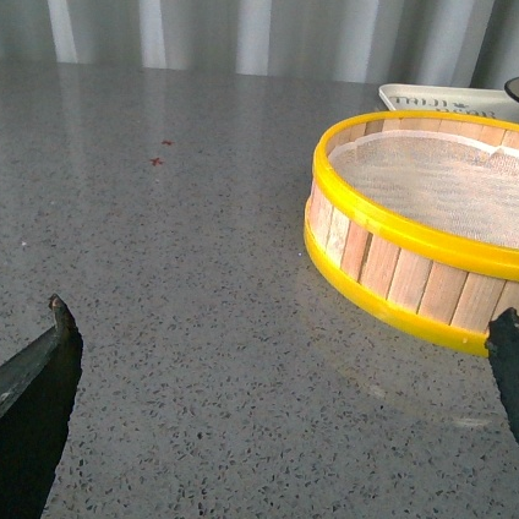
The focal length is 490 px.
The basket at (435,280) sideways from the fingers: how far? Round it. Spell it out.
right nine centimetres
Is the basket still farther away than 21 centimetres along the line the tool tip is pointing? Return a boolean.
false
